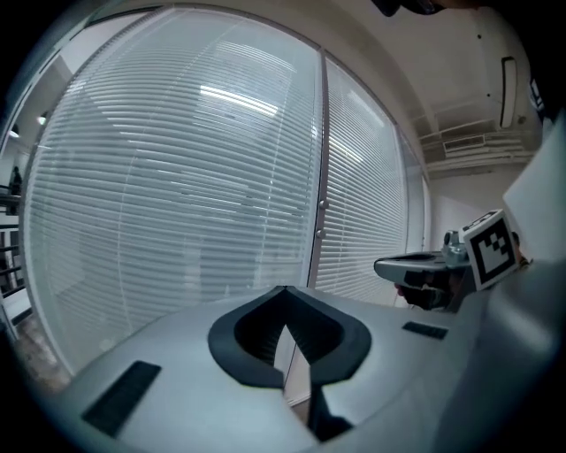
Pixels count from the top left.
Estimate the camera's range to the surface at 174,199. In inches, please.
9.5 in
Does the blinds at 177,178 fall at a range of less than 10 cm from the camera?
no
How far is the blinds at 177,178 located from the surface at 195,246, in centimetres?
15.8 cm
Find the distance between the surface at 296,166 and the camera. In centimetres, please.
38.3 cm
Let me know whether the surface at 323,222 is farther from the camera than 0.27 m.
yes
